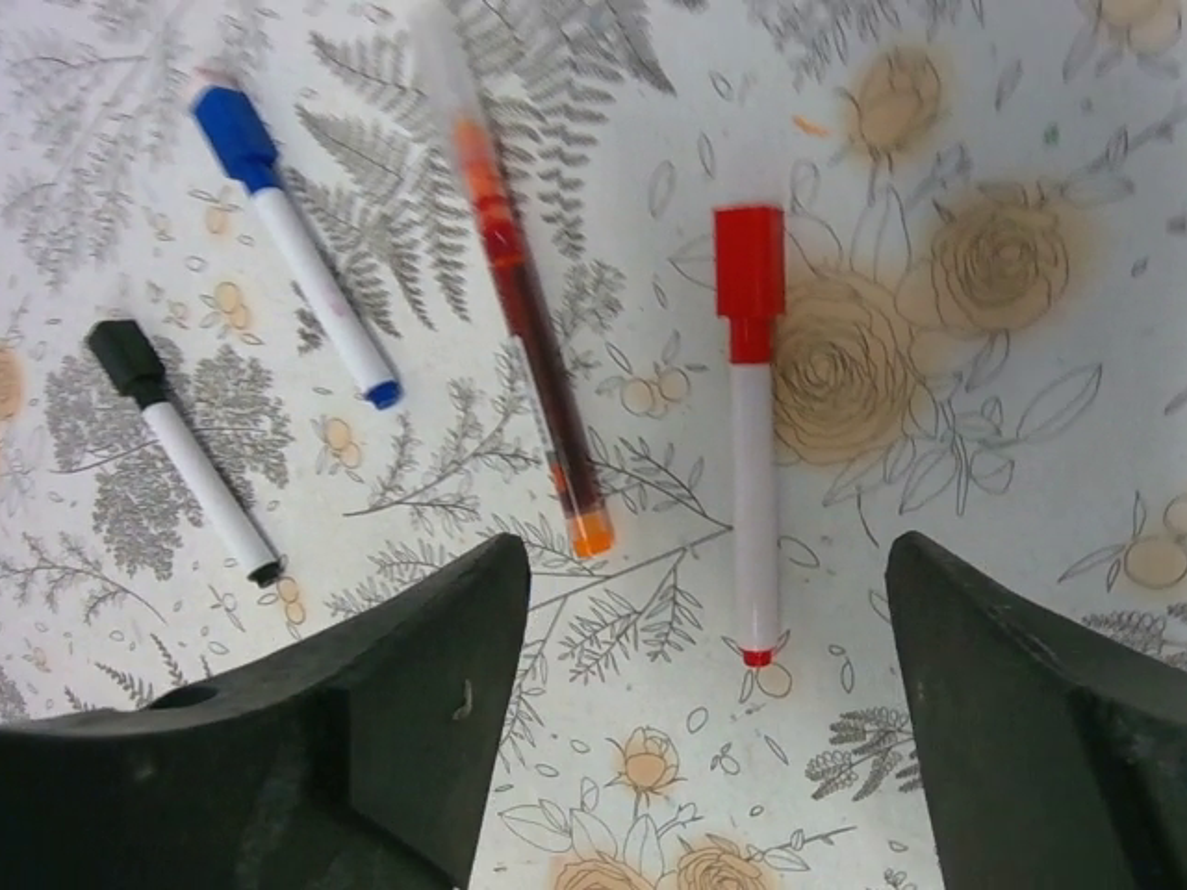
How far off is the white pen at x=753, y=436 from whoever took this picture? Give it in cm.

That's 18.4 cm.

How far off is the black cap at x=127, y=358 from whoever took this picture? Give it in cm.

That's 26.3 cm.

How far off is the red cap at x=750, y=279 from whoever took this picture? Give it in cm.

That's 17.1 cm.

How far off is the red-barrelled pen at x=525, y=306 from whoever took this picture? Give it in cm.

That's 19.9 cm.

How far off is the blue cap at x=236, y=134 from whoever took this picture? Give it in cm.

That's 22.6 cm.

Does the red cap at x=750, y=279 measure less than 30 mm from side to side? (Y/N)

Y

